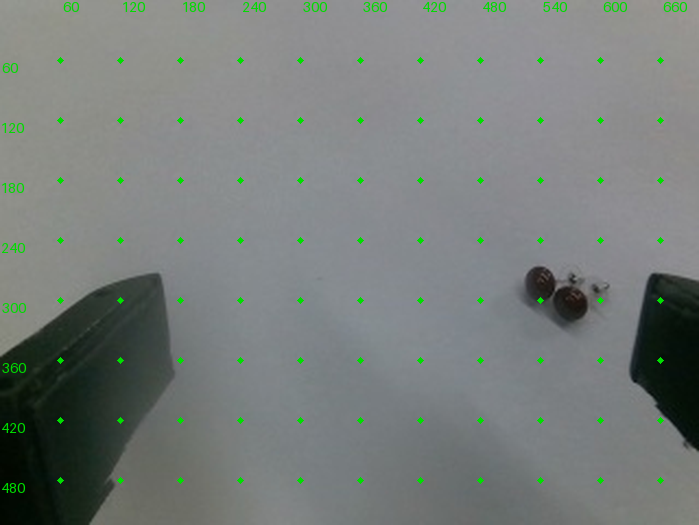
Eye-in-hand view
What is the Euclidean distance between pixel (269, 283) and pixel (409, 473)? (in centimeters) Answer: Approx. 7.9 centimeters
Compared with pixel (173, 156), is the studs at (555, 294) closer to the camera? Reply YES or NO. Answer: YES
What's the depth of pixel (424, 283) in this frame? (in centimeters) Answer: Approx. 16.9 centimeters
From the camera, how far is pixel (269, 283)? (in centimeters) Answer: Approx. 17.3 centimeters
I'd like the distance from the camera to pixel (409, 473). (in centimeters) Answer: Approx. 13.6 centimeters
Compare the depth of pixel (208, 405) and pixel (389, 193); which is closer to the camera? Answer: Pixel (208, 405)
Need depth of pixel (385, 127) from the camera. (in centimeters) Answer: Approx. 21.5 centimeters
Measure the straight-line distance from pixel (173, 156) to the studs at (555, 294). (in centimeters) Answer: Approx. 16.7 centimeters
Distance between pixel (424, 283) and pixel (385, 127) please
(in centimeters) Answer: Approx. 8.2 centimeters
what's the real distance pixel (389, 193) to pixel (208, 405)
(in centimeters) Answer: Approx. 10.4 centimeters
